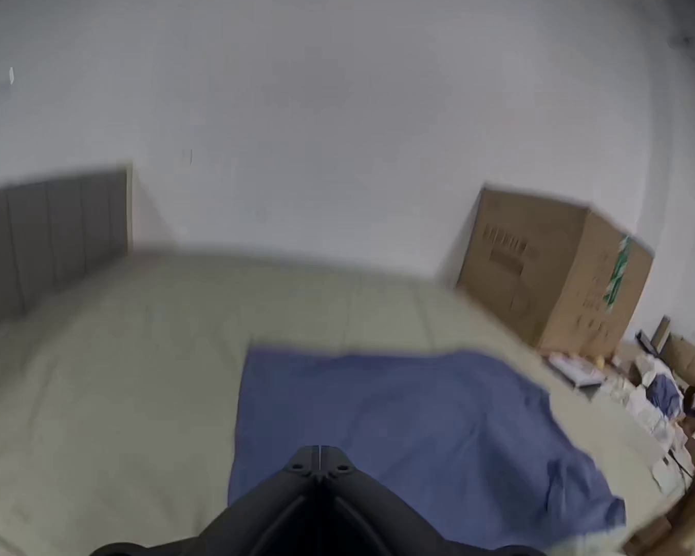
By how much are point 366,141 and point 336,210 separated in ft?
1.022

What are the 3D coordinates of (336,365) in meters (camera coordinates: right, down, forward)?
(-0.020, 0.173, 0.559)

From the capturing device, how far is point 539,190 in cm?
127.2

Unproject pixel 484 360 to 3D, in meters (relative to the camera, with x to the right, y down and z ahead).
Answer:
(0.345, 0.193, 0.660)

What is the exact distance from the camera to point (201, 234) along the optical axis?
3.659 ft

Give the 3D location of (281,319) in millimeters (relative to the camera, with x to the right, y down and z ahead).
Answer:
(-165, 103, 713)

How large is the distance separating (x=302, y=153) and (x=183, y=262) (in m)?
0.641

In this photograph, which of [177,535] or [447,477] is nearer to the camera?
[177,535]

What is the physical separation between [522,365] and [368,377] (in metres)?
0.483

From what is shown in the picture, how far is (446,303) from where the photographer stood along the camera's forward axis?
1085 mm

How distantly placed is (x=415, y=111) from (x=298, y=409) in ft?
3.906

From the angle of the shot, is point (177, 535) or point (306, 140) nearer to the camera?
point (177, 535)

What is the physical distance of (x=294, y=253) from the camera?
120.8 centimetres

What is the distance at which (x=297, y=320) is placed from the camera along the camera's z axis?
0.727 meters

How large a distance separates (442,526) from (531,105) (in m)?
1.679

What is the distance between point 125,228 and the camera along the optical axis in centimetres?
97.5

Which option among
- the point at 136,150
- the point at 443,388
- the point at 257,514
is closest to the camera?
the point at 257,514

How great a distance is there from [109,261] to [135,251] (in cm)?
22.2

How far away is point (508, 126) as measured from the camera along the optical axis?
1156 mm

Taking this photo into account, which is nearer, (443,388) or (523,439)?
(523,439)

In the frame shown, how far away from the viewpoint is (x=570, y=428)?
0.461m

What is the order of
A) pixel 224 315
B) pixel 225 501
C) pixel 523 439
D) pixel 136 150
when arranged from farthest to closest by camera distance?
pixel 136 150 > pixel 224 315 > pixel 523 439 > pixel 225 501

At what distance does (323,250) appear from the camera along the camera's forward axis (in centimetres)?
122.4
